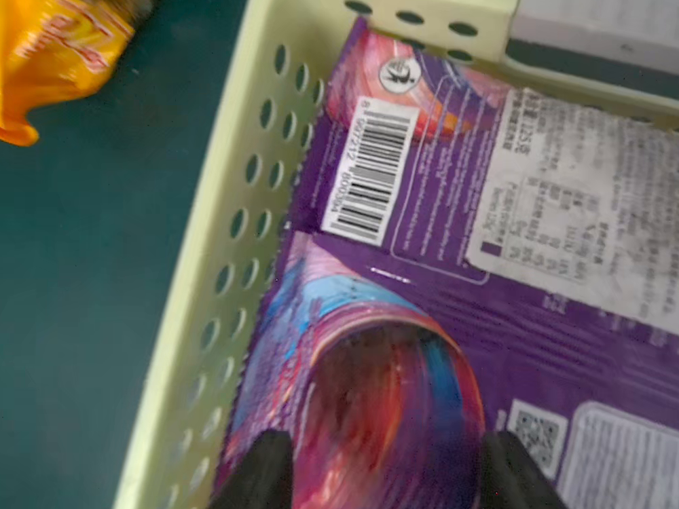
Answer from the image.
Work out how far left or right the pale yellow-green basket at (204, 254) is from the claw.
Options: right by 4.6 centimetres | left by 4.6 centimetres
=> left by 4.6 centimetres
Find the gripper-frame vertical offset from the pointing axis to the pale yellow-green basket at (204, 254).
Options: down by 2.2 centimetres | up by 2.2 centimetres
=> up by 2.2 centimetres
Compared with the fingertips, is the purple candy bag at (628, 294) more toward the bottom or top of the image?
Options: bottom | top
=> top
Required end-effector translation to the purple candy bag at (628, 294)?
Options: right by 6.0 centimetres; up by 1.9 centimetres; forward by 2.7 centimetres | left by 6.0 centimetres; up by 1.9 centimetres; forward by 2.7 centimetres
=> right by 6.0 centimetres; up by 1.9 centimetres; forward by 2.7 centimetres
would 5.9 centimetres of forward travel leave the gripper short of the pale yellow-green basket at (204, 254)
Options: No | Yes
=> No
